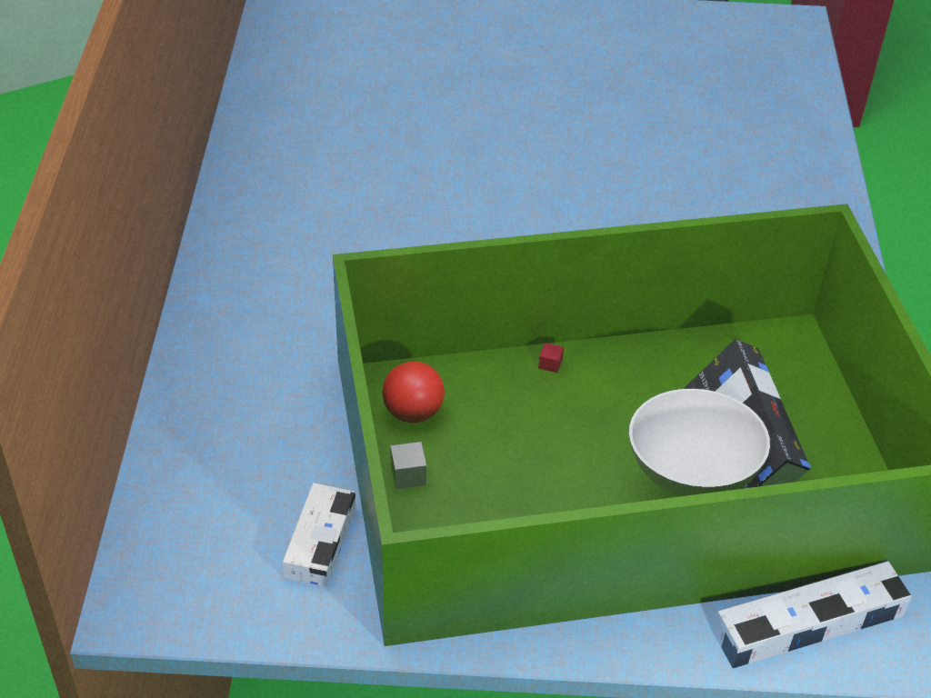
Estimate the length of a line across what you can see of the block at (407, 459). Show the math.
Physical size ≈ 4.8 cm
Edges: (405, 443), (411, 487)
Size in the image = √((411 − 405)² + (487 − 443)²) = 44 px
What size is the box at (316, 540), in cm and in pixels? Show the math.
Physical size ≈ 11.0 cm
Edges: (302, 581), (335, 487)
Size in the image = √((335 − 302)² + (581 − 487)²) = 100 px
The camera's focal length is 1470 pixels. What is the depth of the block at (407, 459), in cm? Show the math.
Distance from the camera = focal length × physical size ÷ size in the image = 1470 × 4.8 ÷ 44 = 160.4 cm
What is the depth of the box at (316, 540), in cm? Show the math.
Distance from the camera = focal length × physical size ÷ size in the image = 1470 × 11.0 ÷ 100 = 161.7 cm
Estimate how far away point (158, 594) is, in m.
1.510
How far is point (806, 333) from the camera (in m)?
1.797
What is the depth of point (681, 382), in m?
1.734
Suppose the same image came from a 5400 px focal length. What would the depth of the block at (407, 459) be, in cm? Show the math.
Distance from the camera = focal length × physical size ÷ size in the image = 5400 × 4.8 ÷ 44 = 589.1 cm
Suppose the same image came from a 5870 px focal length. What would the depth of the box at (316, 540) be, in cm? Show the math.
Distance from the camera = focal length × physical size ÷ size in the image = 5870 × 11.0 ÷ 100 = 645.7 cm
